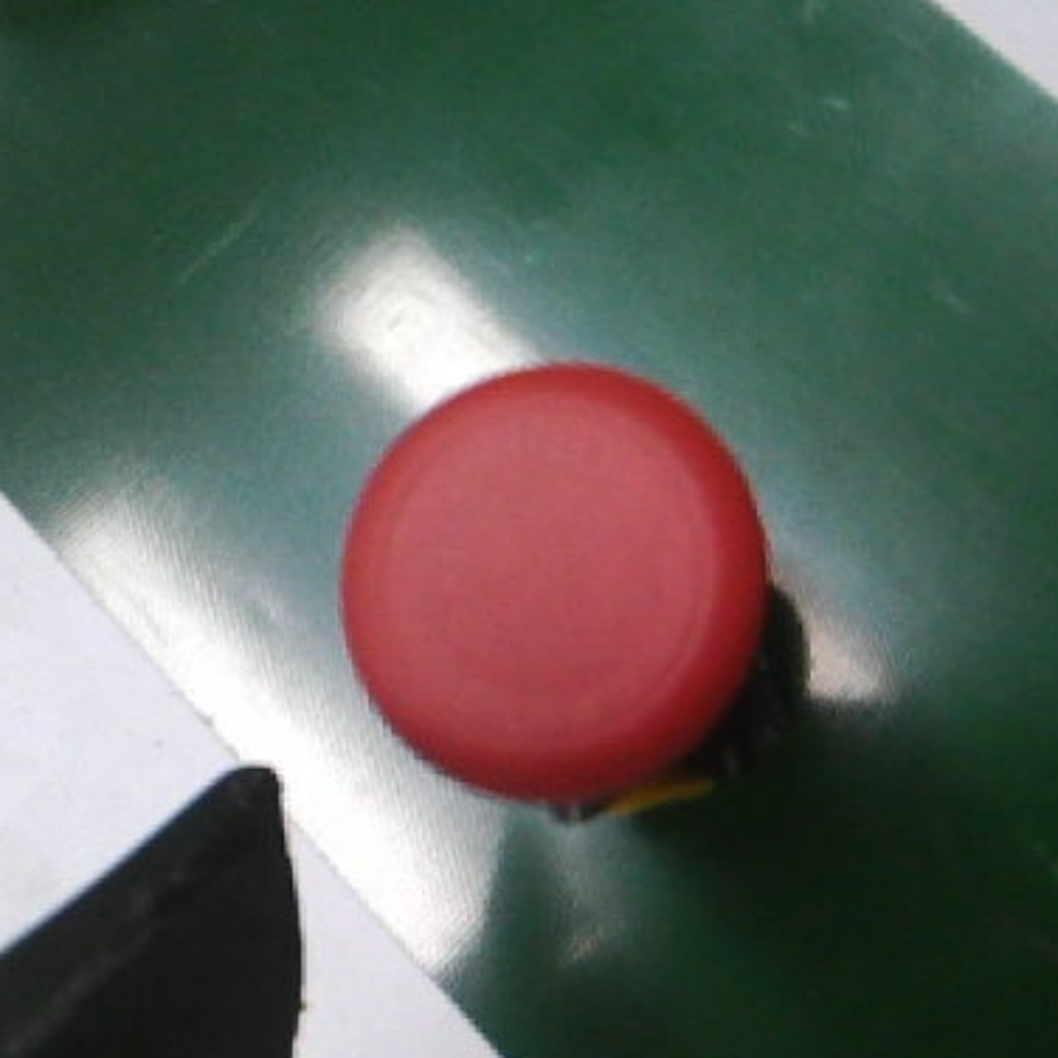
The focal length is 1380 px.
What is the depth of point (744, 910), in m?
0.186
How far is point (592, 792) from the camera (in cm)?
11.2
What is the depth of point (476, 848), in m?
0.192
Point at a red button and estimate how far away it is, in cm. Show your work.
Pixel: (555, 583)
Endpoints: (555, 367), (555, 800)
Span in pixels = 800 - 367 = 433 px
Actual span ≈ 3.6 cm
Depth = focal length · actual span / span in pixels = 1380 · 3.6 / 433 = 11.5 cm
